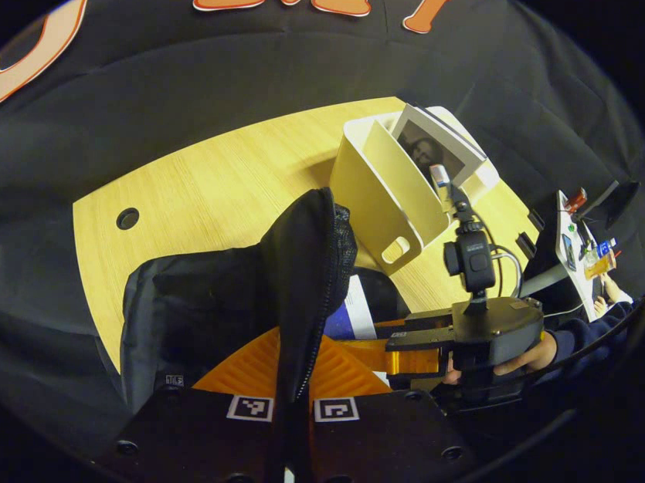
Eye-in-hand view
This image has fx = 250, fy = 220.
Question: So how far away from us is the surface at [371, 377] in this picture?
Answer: approximately 0.091 metres

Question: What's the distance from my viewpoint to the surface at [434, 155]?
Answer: approximately 0.370 metres

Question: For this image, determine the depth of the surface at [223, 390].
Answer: approximately 0.074 metres

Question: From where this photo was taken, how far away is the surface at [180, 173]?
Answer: approximately 0.453 metres

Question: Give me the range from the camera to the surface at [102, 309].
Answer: approximately 0.287 metres

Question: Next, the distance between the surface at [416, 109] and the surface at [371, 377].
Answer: approximately 0.439 metres

